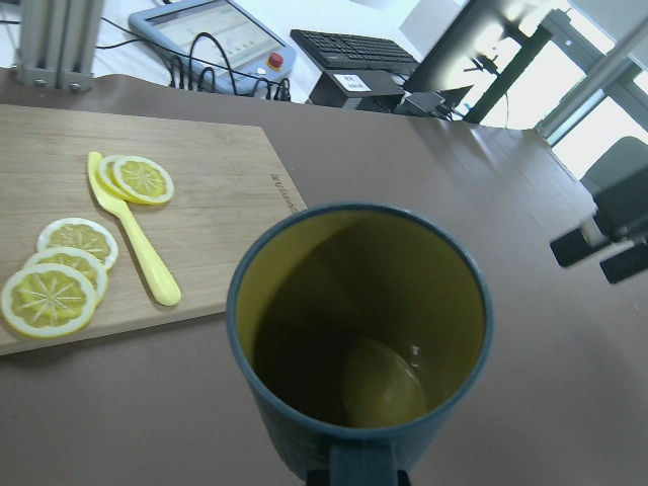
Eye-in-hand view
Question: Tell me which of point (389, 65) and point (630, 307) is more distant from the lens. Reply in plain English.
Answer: Point (389, 65), I'd say.

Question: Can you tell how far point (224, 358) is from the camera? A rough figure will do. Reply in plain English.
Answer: 40 cm.

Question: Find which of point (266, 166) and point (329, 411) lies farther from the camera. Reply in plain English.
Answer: Point (266, 166), by depth.

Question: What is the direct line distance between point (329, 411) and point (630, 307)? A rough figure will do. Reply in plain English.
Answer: Best guess: 94 cm.

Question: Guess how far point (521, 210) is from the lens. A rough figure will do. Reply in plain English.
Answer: It's 93 cm away.

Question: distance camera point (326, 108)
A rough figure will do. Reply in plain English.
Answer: Around 77 cm.

